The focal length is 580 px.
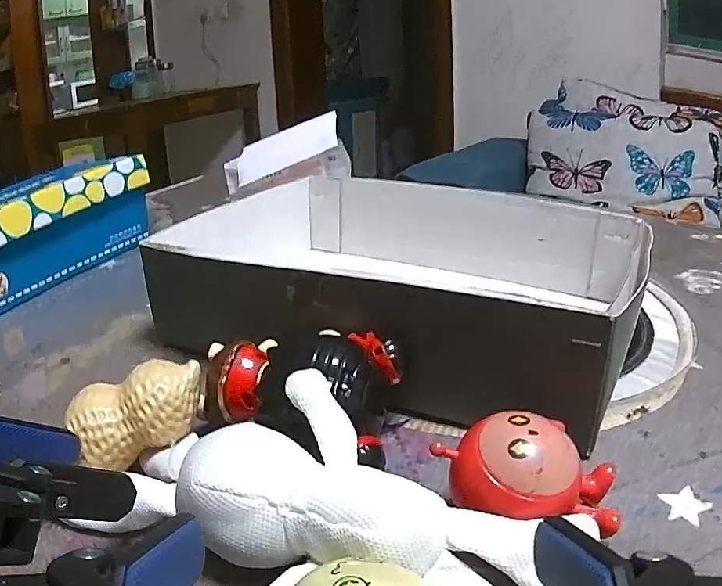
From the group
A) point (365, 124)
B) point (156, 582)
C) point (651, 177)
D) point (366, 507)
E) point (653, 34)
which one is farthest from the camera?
point (365, 124)

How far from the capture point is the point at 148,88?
8.610ft

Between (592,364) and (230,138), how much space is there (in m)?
2.790

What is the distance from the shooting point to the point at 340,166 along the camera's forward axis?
657 millimetres

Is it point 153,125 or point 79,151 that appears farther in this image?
point 79,151

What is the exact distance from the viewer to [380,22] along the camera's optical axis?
3830 mm

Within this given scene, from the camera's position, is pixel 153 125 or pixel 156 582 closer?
pixel 156 582

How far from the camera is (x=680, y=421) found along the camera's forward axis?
268mm

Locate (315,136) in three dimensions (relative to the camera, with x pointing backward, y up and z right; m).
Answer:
(-0.629, 0.174, -0.049)

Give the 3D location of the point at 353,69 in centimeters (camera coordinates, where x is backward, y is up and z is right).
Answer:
(-388.5, 157.7, -5.5)

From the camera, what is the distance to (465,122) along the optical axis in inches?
87.63

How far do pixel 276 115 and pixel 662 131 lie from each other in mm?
1747

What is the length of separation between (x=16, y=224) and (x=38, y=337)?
0.122 meters

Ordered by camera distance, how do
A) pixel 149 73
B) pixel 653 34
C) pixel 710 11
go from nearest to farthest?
pixel 653 34 → pixel 710 11 → pixel 149 73

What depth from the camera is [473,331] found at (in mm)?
253

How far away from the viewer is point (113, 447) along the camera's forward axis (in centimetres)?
24.0

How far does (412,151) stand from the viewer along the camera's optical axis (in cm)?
384.3

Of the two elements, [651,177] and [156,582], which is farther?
[651,177]

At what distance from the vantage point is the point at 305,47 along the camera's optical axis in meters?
2.596

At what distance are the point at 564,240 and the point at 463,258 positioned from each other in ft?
0.267

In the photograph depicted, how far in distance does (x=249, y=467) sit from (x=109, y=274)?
0.403m

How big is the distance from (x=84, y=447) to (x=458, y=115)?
2.198 meters

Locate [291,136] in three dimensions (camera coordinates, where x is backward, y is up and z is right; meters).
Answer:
(-0.650, 0.181, -0.078)
